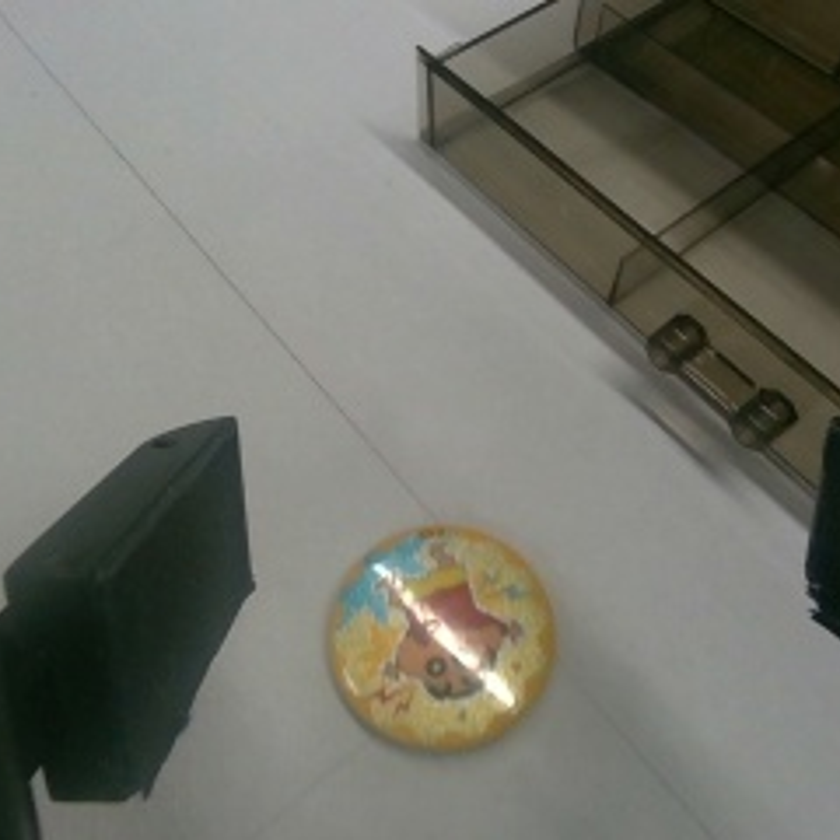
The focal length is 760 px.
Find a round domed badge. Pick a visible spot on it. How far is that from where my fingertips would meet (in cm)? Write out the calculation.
Where the fingertips would meet: pixel (521, 463), depth ≈ 11.2 cm
Round domed badge: pixel (442, 621), depth ≈ 14.8 cm
Forward = object depth − fingertip depth = 14.8 − 11.2 = 3.6 cm
Right of the fingertips ≈ -1.2 cm
Down from the fingertips ≈ 3.3 cm
Straight-line distance = √(forward² + right² + down²) = √(3.6² + (-1.2)² + 3.3²) = 5.0 cm
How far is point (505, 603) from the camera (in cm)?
15.0
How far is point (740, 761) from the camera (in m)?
0.14
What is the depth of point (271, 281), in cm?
19.5
